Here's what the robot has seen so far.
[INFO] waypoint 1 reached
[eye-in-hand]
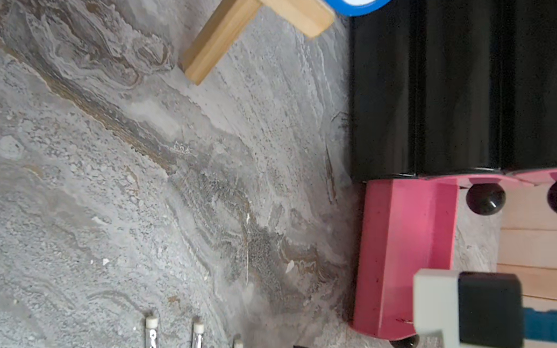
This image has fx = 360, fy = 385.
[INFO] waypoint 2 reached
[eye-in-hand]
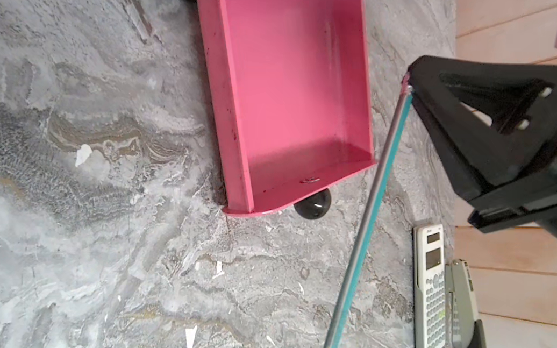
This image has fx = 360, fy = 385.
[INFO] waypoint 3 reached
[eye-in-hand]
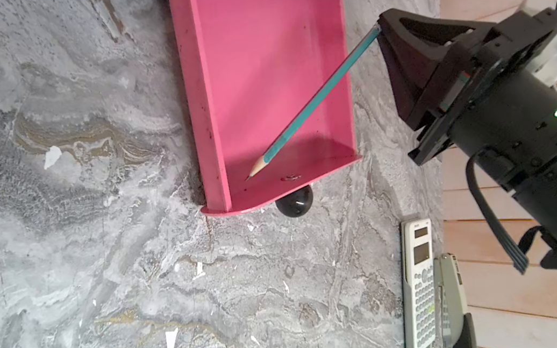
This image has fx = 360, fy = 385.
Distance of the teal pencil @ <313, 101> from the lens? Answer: about 267 millimetres
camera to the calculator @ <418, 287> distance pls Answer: about 512 millimetres
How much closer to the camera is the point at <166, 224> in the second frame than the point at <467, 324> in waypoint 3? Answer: 331 millimetres
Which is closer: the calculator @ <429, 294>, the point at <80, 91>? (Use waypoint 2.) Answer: the point at <80, 91>
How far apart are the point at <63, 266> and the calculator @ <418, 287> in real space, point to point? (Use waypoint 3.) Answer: about 461 millimetres
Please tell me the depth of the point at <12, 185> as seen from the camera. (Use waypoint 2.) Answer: about 155 millimetres
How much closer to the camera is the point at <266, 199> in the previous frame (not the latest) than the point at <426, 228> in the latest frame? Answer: 298 millimetres
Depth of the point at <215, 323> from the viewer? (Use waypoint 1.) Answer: about 233 millimetres
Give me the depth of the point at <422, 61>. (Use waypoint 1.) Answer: about 333 millimetres
